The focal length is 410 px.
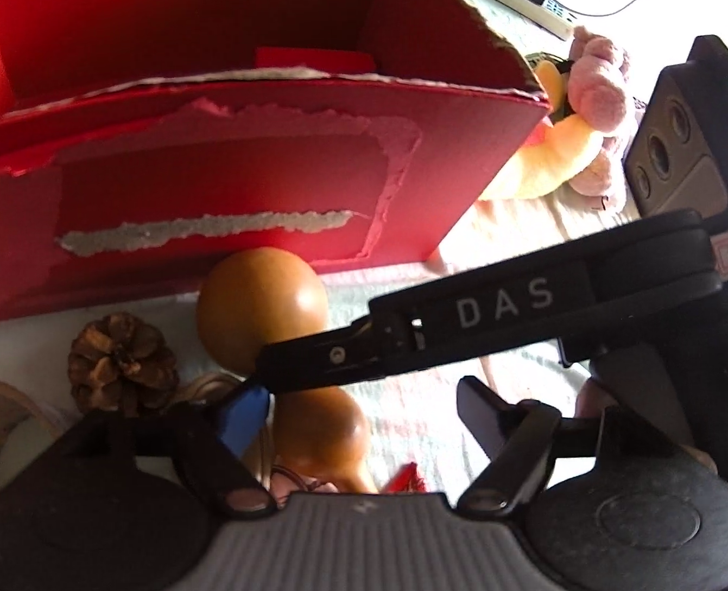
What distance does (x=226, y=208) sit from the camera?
0.472ft

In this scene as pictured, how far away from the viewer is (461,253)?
0.25m

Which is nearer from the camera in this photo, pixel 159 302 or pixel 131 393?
pixel 131 393

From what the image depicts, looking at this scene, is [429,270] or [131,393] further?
[429,270]

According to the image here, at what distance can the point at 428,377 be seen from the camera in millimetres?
212

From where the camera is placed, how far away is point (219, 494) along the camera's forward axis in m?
0.06

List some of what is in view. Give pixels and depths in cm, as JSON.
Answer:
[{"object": "power strip", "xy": [530, 4], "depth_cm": 48.4}, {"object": "brown wooden gourd", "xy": [259, 308], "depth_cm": 13.8}, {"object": "pine cone", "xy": [120, 362], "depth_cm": 14.1}, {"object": "torn red cardboard box", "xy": [215, 86], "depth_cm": 9.3}]

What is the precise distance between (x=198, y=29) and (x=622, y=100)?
0.30 metres

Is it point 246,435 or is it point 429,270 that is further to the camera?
point 429,270

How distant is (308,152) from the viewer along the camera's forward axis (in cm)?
13.1

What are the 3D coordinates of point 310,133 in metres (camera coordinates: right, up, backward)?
(-0.017, 0.053, -0.123)

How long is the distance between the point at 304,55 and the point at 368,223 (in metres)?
0.13

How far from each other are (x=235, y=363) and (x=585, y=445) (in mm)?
121

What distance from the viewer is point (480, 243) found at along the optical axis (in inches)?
10.08

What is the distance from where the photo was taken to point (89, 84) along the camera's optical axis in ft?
0.73

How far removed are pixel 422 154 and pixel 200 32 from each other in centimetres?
21.3

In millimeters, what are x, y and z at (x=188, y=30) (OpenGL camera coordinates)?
(-128, 190, -225)

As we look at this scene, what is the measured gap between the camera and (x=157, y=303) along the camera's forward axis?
184 mm
